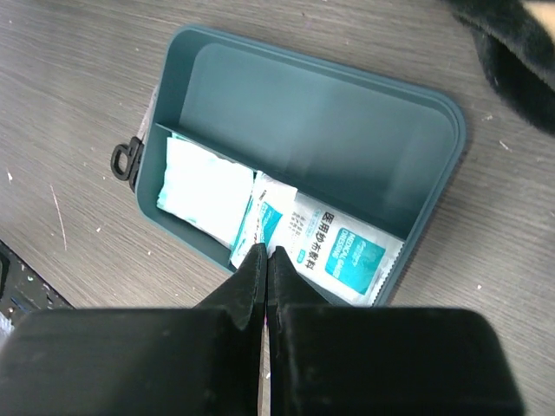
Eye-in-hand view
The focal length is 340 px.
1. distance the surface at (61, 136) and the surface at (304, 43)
The surface at (61, 136) and the surface at (304, 43) are 30.1 centimetres apart.
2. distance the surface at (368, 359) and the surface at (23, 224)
The surface at (368, 359) and the surface at (23, 224) are 53.0 centimetres apart.
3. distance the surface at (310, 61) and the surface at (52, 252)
The surface at (310, 61) and the surface at (52, 252) are 39.0 centimetres apart.
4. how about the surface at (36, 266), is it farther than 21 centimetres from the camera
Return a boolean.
True
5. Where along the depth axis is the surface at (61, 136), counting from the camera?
The z-distance from the camera to the surface at (61, 136) is 37.9 centimetres.
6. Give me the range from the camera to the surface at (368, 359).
From the viewpoint of this photo, the surface at (368, 359) is 3.2 centimetres away.
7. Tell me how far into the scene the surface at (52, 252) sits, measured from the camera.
The surface at (52, 252) sits 41.6 centimetres from the camera.
